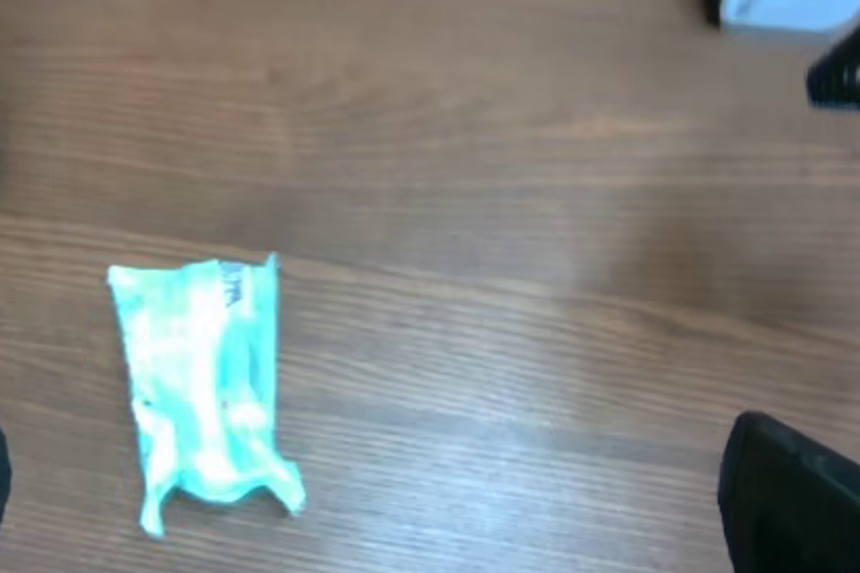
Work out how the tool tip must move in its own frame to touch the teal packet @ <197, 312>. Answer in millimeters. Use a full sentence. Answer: Move the gripper 69 millimeters left, 105 millimeters down and 185 millimeters forward.
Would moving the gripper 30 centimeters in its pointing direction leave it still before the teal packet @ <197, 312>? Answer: No
